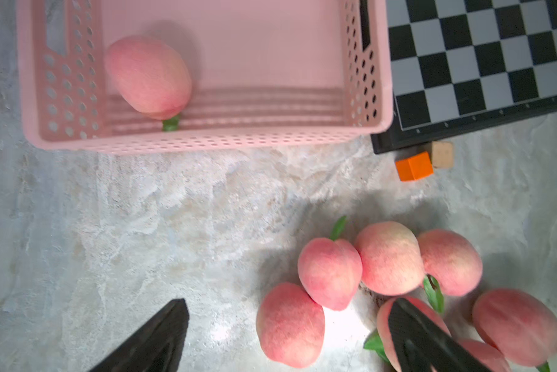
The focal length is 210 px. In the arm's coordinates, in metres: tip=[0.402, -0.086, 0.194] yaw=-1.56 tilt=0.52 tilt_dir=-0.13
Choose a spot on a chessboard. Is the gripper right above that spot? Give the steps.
Chessboard: at (489, 61)
Where the gripper would land: (275, 235)
Gap right in the image ≈ 0.281 m
Gap up in the image ≈ 0.216 m
Image right, in the arm's axes = (cos(yaw), sin(yaw)) = (cos(-1.56), sin(-1.56)) = (0.011, -1.000)
Image up, in the arm's axes = (-sin(yaw), cos(yaw)) = (1.000, 0.011)
Move = gap right * image right + gap up * image up = 0.281 * (0.011, -1.000) + 0.216 * (1.000, 0.011) = (0.219, -0.279) m
Goal = tip + move = (0.402, -0.086) + (0.219, -0.279) = (0.621, -0.365) m
Length of the move = sqrt(0.219^2 + (-0.279)^2) = 0.355 m
Lined up (within 0.02 m)? 0.355 >= 0.02, so no
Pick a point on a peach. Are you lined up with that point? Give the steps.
Peach: at (291, 318)
Where the gripper would land: (275, 235)
Gap right in the image ≈ 0.015 m
Gap up in the image ≈ -0.071 m
Image right, in the arm's axes = (cos(yaw), sin(yaw)) = (cos(-1.56), sin(-1.56)) = (0.011, -1.000)
Image up, in the arm's axes = (-sin(yaw), cos(yaw)) = (1.000, 0.011)
Move = gap right * image right + gap up * image up = 0.015 * (0.011, -1.000) + (-0.071) * (1.000, 0.011) = (-0.071, -0.016) m
Goal = tip + move = (0.402, -0.086) + (-0.071, -0.016) = (0.331, -0.102) m
Length of the move = sqrt((-0.071)^2 + (-0.016)^2) = 0.073 m
Lined up (within 0.02 m)? 0.073 >= 0.02, so no
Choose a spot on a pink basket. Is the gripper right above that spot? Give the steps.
Pink basket: at (288, 81)
Where the gripper would land: (275, 235)
Gap right in the image ≈ 0.019 m
Gap up in the image ≈ 0.196 m
Image right, in the arm's axes = (cos(yaw), sin(yaw)) = (cos(-1.56), sin(-1.56)) = (0.011, -1.000)
Image up, in the arm's axes = (-sin(yaw), cos(yaw)) = (1.000, 0.011)
Move = gap right * image right + gap up * image up = 0.019 * (0.011, -1.000) + 0.196 * (1.000, 0.011) = (0.196, -0.017) m
Goal = tip + move = (0.402, -0.086) + (0.196, -0.017) = (0.598, -0.103) m
Length of the move = sqrt(0.196^2 + (-0.017)^2) = 0.197 m
Lined up (within 0.02 m)? 0.197 >= 0.02, so no
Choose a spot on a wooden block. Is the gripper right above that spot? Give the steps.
Wooden block: at (441, 149)
Where the gripper would land: (275, 235)
Gap right in the image ≈ 0.221 m
Gap up in the image ≈ 0.109 m
Image right, in the arm's axes = (cos(yaw), sin(yaw)) = (cos(-1.56), sin(-1.56)) = (0.011, -1.000)
Image up, in the arm's axes = (-sin(yaw), cos(yaw)) = (1.000, 0.011)
Move = gap right * image right + gap up * image up = 0.221 * (0.011, -1.000) + 0.109 * (1.000, 0.011) = (0.111, -0.220) m
Goal = tip + move = (0.402, -0.086) + (0.111, -0.220) = (0.513, -0.306) m
Length of the move = sqrt(0.111^2 + (-0.220)^2) = 0.246 m
Lined up (within 0.02 m)? 0.246 >= 0.02, so no
